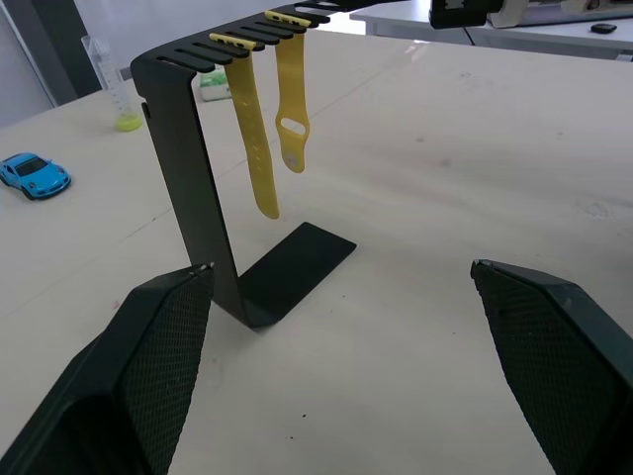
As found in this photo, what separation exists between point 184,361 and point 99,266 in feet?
0.938

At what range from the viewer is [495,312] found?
3.52 inches

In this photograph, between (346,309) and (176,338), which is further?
(346,309)

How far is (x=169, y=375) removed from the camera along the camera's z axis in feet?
0.236

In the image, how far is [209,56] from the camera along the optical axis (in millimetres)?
167

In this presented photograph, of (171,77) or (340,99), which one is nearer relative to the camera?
(171,77)

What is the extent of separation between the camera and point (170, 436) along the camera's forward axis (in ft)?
0.235

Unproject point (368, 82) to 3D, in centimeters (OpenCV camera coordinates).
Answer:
(8.4, -23.2, 57.6)

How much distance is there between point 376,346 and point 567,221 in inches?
7.84

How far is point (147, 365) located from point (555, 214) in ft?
1.131

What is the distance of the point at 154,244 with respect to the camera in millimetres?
336

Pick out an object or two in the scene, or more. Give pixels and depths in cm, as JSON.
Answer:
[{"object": "shorter strap", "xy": [291, 108], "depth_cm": 23.5}, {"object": "longer strap", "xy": [252, 149], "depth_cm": 21.5}]

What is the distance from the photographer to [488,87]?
527mm

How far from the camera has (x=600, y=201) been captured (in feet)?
1.065

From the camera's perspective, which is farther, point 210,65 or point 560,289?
point 210,65

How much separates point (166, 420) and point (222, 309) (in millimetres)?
208

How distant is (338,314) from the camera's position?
0.263 metres

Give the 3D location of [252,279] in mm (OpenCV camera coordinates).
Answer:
(-45, 32, 292)
